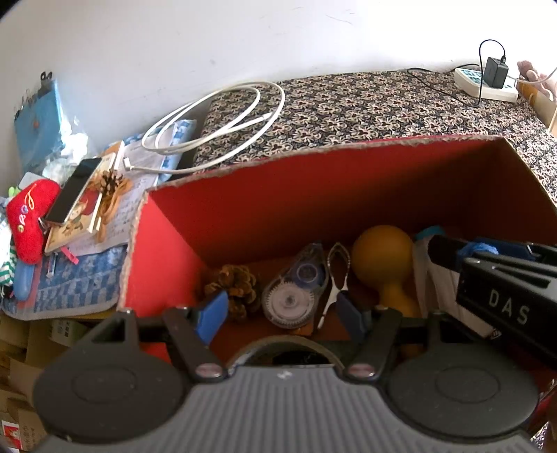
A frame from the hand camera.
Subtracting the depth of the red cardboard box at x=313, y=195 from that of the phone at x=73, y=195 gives 169 mm.
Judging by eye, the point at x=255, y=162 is 159 mm from the camera.
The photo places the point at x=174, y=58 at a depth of 421 mm.
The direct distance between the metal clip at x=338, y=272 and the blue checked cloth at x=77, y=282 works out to 380 mm.
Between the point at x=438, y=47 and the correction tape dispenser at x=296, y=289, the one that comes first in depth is the correction tape dispenser at x=296, y=289.
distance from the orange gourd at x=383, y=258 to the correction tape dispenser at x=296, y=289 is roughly 76 mm
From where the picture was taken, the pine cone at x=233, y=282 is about 211 mm away.
